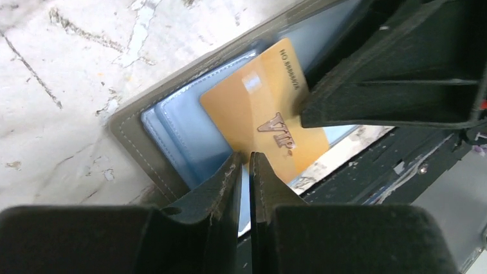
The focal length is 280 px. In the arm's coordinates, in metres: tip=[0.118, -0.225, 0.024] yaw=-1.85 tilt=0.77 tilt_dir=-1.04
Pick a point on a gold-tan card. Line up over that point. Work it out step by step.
Gold-tan card: pixel (249, 103)
Spot straight below the gripper: (234, 149)
Error right in the picture ≈ 0.002 m
Error up in the picture ≈ 0.030 m
Picture right, in the arm's axes = (cos(yaw), sin(yaw)) = (cos(-1.85), sin(-1.85)) = (-0.276, -0.961)
Picture up, in the arm's axes = (-sin(yaw), cos(yaw)) = (0.961, -0.276)
Move = error right × picture right + error up × picture up = 0.002 × (-0.276, -0.961) + 0.030 × (0.961, -0.276) = (0.028, -0.010) m
Goal = tip + move = (0.118, -0.225) + (0.028, -0.010) = (0.146, -0.235) m
Distance to move = √(0.028² + (-0.010)²) = 0.030 m
Lined up before the move (within 0.02 m)? 0.030 ≥ 0.02, so no
